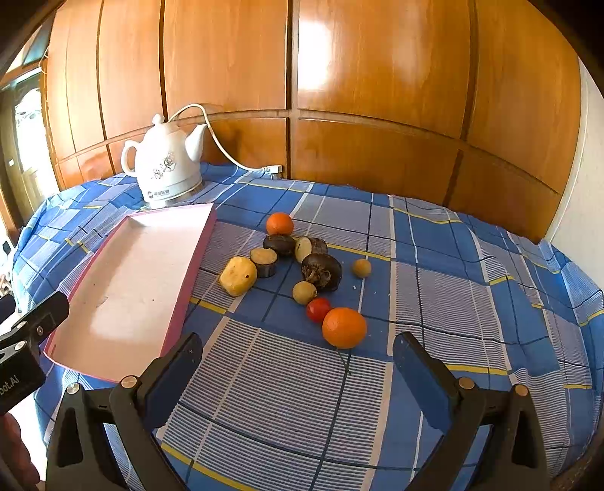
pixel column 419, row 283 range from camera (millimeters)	283
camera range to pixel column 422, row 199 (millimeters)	479
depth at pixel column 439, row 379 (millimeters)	64
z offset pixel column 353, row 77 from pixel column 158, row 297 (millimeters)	104
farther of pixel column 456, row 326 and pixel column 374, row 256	pixel column 374, row 256
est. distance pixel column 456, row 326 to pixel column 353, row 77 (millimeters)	478
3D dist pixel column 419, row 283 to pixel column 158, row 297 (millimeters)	337
